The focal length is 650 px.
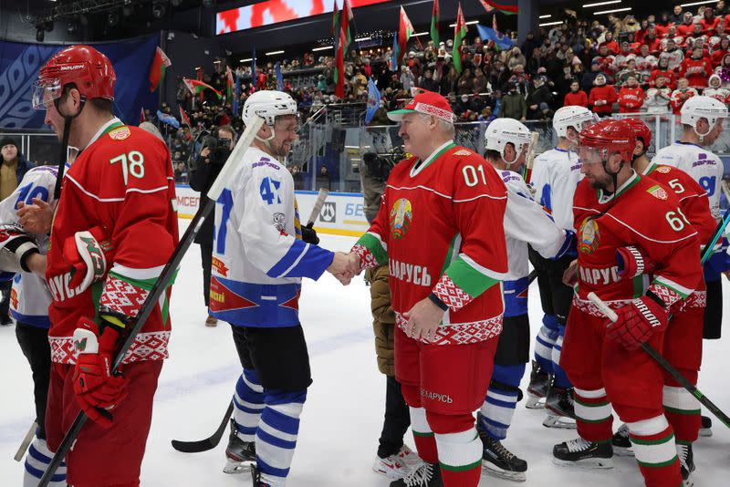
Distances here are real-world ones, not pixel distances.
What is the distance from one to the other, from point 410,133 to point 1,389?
3138 mm

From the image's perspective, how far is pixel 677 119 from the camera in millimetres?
7281

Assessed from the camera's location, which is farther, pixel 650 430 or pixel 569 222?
pixel 569 222

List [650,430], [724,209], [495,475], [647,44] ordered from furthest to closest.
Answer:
[647,44]
[724,209]
[495,475]
[650,430]

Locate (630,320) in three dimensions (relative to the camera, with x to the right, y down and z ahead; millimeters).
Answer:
(964, 279, 2352)

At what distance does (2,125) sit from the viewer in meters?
19.4

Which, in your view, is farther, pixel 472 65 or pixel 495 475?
pixel 472 65

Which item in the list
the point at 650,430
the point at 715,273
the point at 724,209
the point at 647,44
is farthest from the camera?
the point at 647,44

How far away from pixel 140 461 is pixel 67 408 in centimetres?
23

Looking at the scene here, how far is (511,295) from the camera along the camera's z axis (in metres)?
2.91

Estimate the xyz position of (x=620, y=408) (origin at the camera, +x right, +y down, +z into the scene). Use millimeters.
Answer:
(970, 627, 2469)

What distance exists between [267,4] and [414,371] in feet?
73.0

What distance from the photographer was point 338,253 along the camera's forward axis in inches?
94.7

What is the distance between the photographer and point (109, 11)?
23906mm

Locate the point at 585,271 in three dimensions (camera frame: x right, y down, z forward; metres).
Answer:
(0.90, 0.11, 2.65)

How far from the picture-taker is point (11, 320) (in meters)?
5.57

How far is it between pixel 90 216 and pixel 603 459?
2.40 metres

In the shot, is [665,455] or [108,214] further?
[665,455]

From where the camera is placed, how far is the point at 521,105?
11133 millimetres

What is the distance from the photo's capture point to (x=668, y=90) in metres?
9.90

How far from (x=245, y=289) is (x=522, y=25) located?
14229 millimetres

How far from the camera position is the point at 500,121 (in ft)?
10.5

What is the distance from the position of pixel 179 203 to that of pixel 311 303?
24.1 feet
